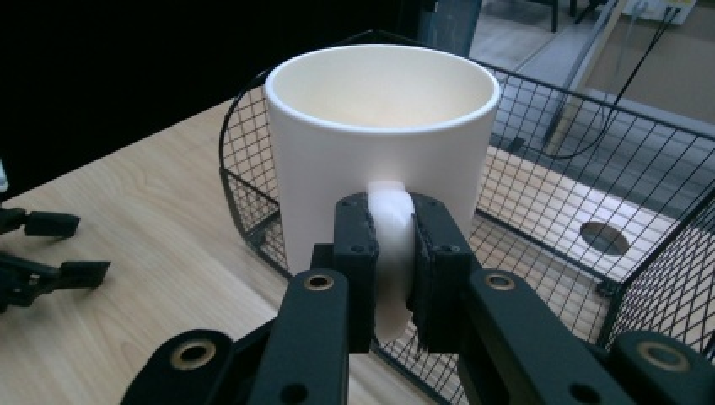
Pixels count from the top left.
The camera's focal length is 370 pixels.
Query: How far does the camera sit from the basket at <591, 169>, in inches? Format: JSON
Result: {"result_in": 53.5}
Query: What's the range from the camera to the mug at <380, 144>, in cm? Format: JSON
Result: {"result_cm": 8.9}
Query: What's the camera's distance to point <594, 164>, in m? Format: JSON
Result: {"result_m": 1.387}
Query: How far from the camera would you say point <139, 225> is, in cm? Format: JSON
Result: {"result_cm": 39.4}
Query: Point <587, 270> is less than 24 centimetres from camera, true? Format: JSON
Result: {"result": false}
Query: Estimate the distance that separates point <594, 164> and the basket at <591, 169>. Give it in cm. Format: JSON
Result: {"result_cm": 4.5}
